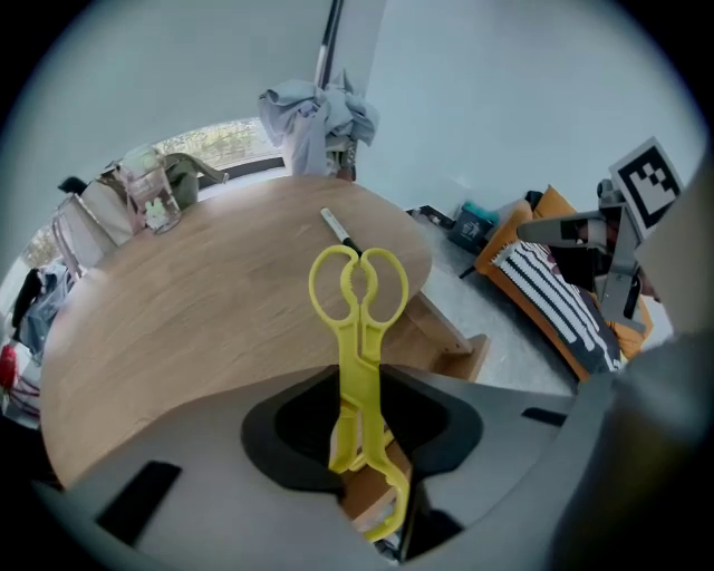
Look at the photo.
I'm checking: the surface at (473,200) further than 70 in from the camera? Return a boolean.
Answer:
false
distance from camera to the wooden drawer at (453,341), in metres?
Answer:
about 0.266 m
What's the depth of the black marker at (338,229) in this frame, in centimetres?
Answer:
about 27.3 cm
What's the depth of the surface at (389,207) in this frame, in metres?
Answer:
about 0.383 m
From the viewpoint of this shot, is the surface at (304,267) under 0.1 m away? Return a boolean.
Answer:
false
